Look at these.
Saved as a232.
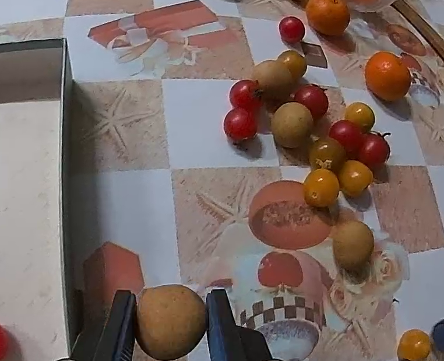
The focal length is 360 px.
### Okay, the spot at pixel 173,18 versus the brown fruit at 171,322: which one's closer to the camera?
brown fruit at 171,322

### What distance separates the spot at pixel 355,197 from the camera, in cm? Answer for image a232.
21.8

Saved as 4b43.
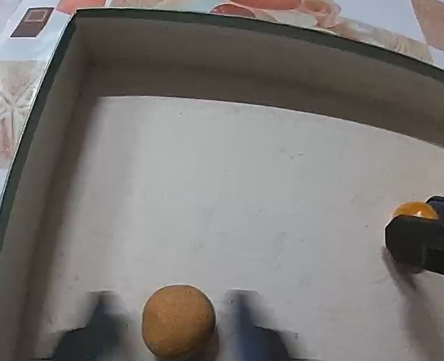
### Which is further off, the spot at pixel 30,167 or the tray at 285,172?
tray at 285,172

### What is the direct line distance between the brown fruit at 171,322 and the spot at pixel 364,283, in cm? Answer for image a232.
14.3

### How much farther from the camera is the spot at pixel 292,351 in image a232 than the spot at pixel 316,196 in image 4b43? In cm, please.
2.7

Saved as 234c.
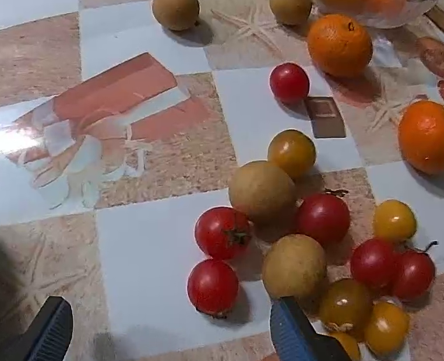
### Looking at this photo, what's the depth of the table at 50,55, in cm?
17.1

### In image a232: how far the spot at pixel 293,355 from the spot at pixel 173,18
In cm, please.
23.2

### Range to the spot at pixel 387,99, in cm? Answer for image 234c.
19.3

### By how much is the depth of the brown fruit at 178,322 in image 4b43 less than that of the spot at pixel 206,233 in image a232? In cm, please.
8.4

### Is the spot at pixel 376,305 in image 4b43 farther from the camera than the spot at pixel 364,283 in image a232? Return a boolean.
false

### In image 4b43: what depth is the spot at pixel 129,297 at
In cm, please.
12.4

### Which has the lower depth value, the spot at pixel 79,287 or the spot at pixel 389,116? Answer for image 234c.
spot at pixel 79,287

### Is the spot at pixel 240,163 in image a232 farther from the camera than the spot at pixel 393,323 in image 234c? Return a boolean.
true

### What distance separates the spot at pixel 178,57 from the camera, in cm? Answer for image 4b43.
15.7

